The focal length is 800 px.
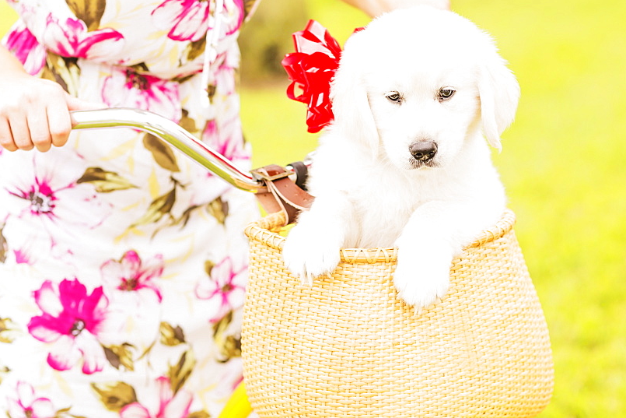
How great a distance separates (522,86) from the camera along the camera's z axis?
8.48 m

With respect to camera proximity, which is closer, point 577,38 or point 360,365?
point 360,365

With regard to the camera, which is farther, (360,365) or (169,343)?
(169,343)

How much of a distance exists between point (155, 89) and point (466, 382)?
3.00ft

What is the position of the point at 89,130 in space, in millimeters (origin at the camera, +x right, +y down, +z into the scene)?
(-465, -163, 1657)

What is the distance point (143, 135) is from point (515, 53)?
356 inches

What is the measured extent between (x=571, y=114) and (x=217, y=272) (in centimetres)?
635

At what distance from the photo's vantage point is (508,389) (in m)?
1.35

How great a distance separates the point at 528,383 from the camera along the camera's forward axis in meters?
1.38

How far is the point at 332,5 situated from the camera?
1350 cm

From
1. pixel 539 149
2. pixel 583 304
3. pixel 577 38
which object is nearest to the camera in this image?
pixel 583 304

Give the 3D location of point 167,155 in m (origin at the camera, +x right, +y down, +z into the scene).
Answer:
(-0.32, -0.12, 1.75)

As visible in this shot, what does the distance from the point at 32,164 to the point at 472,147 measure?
91cm

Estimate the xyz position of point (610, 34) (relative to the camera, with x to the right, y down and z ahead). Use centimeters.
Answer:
(421, -247, 1119)

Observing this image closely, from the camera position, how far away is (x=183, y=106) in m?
1.77

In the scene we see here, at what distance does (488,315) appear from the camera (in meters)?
1.32

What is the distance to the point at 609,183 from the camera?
5.71 m

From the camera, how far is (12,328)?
1.74 meters

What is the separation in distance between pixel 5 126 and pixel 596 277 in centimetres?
358

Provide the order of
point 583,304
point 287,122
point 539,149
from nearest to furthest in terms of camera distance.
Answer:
point 583,304, point 539,149, point 287,122

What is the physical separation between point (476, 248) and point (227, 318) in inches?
32.1

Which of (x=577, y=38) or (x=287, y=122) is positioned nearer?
(x=287, y=122)

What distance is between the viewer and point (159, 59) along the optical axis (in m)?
1.66
